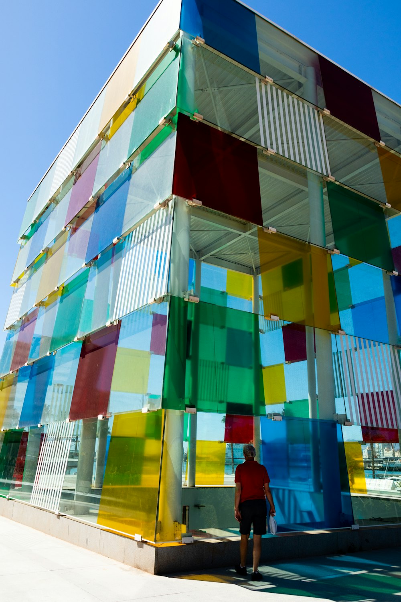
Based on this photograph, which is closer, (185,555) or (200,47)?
(185,555)

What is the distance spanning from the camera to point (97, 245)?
1043 centimetres

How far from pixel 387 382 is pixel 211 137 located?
6.21m

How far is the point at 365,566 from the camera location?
6477 millimetres

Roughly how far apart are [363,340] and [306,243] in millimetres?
2390

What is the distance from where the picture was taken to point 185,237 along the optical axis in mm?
7680

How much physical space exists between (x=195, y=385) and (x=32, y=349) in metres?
8.01

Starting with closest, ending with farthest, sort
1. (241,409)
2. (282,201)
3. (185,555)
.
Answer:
(185,555) < (241,409) < (282,201)

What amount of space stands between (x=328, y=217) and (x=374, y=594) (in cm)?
1076

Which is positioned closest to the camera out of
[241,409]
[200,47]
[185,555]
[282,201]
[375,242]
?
[185,555]

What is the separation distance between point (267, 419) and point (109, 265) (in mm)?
4579

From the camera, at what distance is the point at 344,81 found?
11.6 m

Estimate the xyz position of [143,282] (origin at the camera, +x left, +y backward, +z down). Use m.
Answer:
(1.00, -8.03, -0.33)

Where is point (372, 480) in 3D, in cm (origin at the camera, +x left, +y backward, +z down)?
(-325, -857, 339)

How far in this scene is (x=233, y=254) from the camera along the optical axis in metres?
14.8

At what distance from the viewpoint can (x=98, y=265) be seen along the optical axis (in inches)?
404

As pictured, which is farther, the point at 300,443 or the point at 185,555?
the point at 300,443

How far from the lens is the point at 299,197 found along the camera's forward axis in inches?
536

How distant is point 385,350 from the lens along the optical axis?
995 centimetres

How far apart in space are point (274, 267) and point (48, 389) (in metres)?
6.42

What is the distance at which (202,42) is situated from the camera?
8875mm

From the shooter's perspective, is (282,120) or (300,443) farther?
(282,120)

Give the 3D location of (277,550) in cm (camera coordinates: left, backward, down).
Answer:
(-115, -679, 372)
